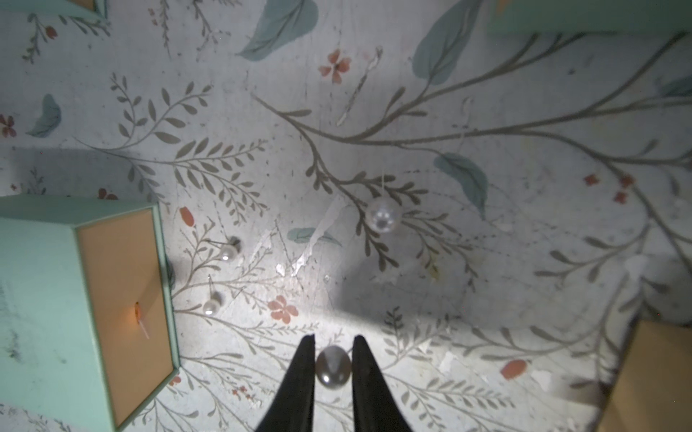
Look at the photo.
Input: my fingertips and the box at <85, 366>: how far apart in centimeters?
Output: Looks like 10.4 cm.
